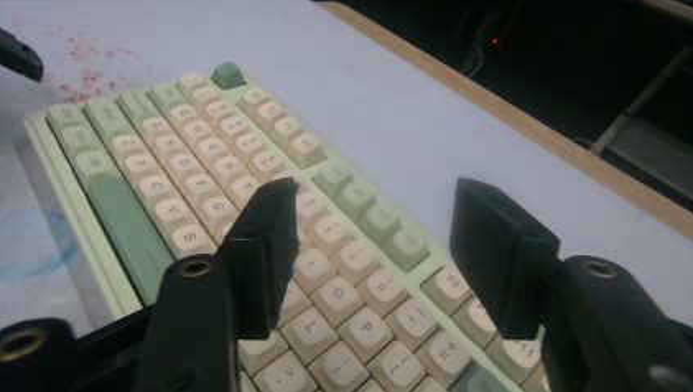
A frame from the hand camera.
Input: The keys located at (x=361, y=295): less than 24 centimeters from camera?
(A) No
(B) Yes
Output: B
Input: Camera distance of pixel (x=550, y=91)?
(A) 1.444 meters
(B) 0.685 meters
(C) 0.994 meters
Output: A
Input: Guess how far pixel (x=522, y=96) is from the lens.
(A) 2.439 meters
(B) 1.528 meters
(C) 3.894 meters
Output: B
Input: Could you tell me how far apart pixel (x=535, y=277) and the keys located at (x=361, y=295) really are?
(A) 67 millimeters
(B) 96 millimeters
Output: B
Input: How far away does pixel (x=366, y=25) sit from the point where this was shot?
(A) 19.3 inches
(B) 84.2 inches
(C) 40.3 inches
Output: A
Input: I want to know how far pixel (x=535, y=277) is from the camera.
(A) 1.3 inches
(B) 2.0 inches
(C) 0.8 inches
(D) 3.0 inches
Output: D
